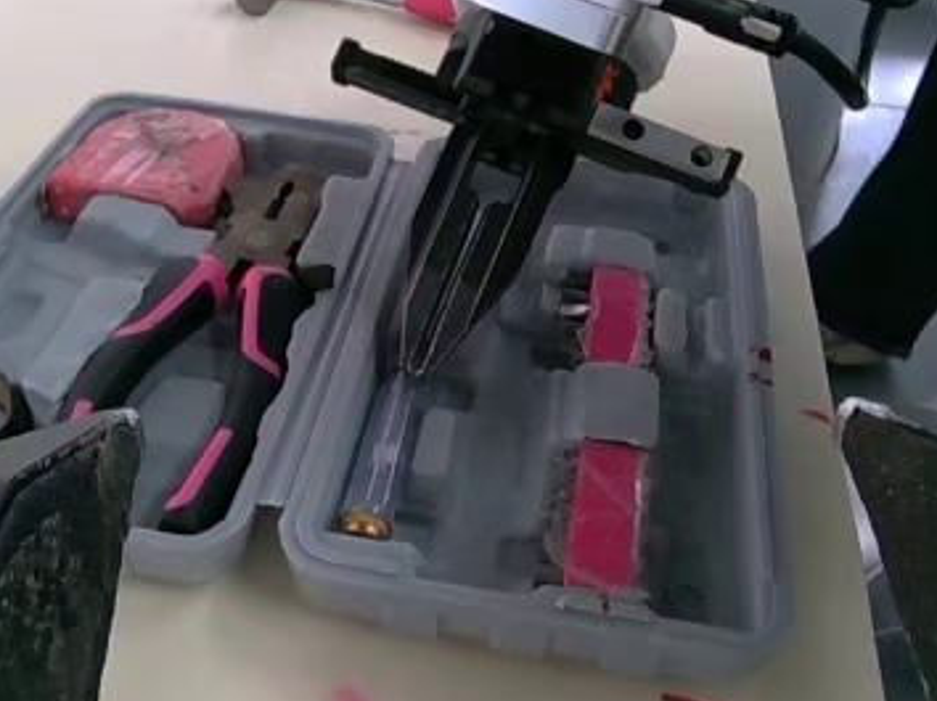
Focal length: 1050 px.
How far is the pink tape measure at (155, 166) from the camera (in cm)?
35.2
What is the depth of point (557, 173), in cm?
28.6
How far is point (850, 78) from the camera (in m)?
0.26
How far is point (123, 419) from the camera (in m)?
0.09
